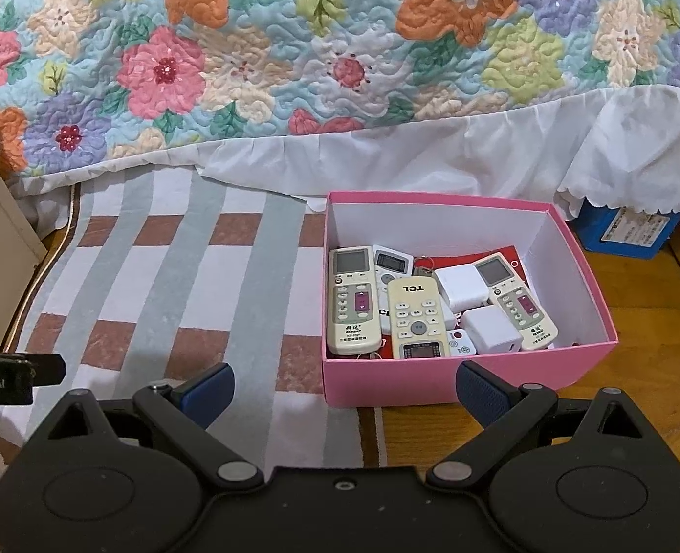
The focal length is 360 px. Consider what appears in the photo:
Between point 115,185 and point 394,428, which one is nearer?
point 394,428

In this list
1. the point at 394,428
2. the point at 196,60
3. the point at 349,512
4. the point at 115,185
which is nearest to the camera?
the point at 349,512

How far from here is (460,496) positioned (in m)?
0.050

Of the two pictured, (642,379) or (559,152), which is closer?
(642,379)

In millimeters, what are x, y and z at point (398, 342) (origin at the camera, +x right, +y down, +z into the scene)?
(56, 64, 343)

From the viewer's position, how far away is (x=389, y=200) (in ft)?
1.321

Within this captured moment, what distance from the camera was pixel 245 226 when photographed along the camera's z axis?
1.716 feet

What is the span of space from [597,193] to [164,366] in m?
0.620

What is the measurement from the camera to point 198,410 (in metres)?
0.098

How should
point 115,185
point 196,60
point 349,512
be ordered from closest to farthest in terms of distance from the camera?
point 349,512 → point 196,60 → point 115,185

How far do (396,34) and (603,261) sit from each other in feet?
1.550

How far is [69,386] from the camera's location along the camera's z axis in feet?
1.155

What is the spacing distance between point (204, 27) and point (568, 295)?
0.563 m

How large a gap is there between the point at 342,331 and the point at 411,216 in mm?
168

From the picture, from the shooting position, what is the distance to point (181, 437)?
65 millimetres

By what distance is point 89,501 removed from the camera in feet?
0.131

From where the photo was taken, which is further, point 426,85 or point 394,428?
point 426,85

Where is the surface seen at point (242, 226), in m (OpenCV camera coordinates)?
(-0.145, -0.075, 0.523)

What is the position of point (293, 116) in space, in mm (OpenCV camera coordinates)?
(-64, -220, 464)

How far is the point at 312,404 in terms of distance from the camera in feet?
1.166

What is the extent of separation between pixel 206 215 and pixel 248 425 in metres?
0.338

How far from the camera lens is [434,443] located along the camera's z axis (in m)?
0.328

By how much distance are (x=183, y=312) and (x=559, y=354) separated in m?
0.419
